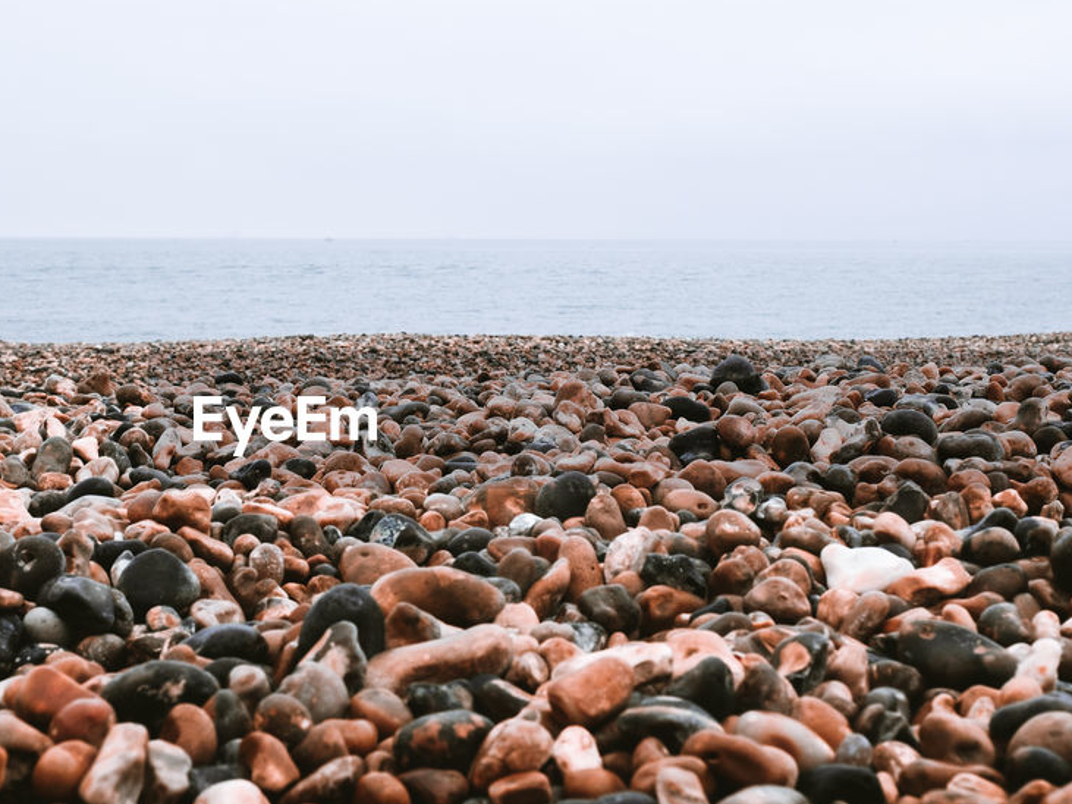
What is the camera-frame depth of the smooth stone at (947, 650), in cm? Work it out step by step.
Opposite edges: (882, 635), (1005, 682)
True size parallel to the image plane ≈ 6.5 cm
Size in pixels = √((1005 − 882)² + (682 − 635)²) = 132 px
Focal length ≈ 1480 px
Depth = focal length × true size ÷ size in pixels = 1480 × 6.5 ÷ 132 = 72.9 cm
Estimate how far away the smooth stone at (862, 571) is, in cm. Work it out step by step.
Opposite edges: (820, 557), (914, 568)
True size parallel to the image plane ≈ 5.6 cm
Size in pixels = √((914 − 820)² + (568 − 557)²) = 95 px
Depth = focal length × true size ÷ size in pixels = 1480 × 5.6 ÷ 95 = 87.2 cm
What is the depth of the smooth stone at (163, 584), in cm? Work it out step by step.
Opposite edges: (115, 582), (199, 582)
True size parallel to the image plane ≈ 4.9 cm
Size in pixels = 199 − 115 = 84 px
Depth = focal length × true size ÷ size in pixels = 1480 × 4.9 ÷ 84 = 86.3 cm
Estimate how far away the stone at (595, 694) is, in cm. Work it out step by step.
Opposite edges: (545, 688), (634, 688)
True size parallel to the image plane ≈ 4.1 cm
Size in pixels = 634 − 545 = 89 px
Depth = focal length × true size ÷ size in pixels = 1480 × 4.1 ÷ 89 = 68.2 cm
